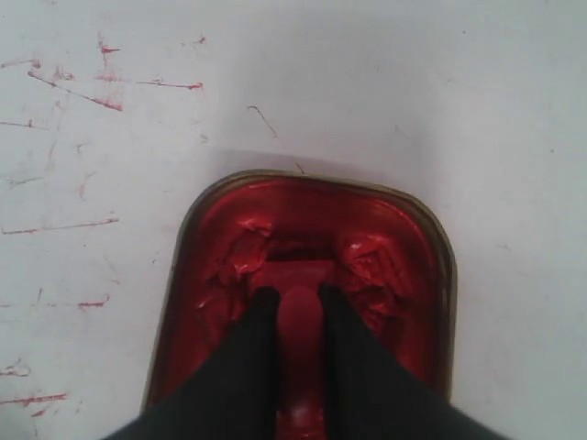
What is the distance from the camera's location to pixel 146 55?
0.177 metres

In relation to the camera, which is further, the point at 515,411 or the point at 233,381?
the point at 515,411

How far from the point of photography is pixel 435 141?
0.167m

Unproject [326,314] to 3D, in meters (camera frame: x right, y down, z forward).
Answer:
(0.007, 0.025, 0.099)

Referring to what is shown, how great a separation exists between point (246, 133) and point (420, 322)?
89 mm

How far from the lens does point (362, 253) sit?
0.141 m

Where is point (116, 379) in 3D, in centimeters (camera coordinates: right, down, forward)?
(-5.7, 5.9, 14.8)

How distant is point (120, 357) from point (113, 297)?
0.020 meters

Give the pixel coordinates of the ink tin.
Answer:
[184,266]

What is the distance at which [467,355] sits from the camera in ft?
0.490

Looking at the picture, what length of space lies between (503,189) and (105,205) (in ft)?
0.466

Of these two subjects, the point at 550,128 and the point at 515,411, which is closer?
the point at 515,411

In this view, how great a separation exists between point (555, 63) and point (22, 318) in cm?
21.3

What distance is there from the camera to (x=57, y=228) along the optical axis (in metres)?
0.161

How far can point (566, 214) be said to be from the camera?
0.160 meters

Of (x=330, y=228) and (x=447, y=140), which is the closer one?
(x=330, y=228)

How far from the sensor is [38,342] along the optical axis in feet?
0.497

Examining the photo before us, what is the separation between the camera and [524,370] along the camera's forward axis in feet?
0.485
